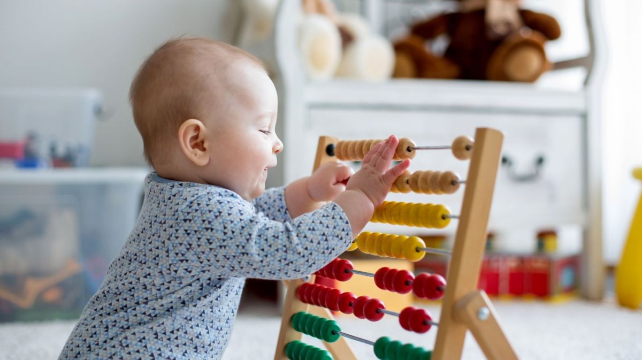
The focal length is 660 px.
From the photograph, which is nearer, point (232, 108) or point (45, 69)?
point (232, 108)

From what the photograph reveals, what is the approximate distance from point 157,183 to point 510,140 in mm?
1135

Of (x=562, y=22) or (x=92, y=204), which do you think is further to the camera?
(x=562, y=22)

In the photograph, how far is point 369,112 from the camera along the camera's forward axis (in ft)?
5.11

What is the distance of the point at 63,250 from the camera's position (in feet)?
4.71

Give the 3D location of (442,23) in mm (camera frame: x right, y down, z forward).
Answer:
(361, -465, 1945)

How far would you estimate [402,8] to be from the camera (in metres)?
2.16

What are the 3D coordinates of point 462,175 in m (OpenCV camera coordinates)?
(0.35, -0.01, 1.60)

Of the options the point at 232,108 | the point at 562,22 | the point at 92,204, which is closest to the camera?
the point at 232,108

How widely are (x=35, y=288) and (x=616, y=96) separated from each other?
1848 mm

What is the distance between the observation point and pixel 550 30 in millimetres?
1847

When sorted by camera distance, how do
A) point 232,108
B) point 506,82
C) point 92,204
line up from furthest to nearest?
1. point 506,82
2. point 92,204
3. point 232,108

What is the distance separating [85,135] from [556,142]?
3.92 ft

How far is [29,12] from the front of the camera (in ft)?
5.93

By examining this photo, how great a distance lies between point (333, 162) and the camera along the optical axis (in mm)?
852

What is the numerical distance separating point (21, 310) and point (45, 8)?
867 mm

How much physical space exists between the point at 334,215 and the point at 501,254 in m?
1.19

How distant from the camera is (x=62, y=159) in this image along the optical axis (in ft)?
5.08

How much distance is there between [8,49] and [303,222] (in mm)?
1442

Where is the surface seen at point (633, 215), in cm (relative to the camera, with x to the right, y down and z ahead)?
(79, 9, 166)

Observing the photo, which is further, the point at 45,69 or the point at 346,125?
the point at 45,69

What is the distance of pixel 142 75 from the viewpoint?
2.47 ft

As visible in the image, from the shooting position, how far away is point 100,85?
186 centimetres
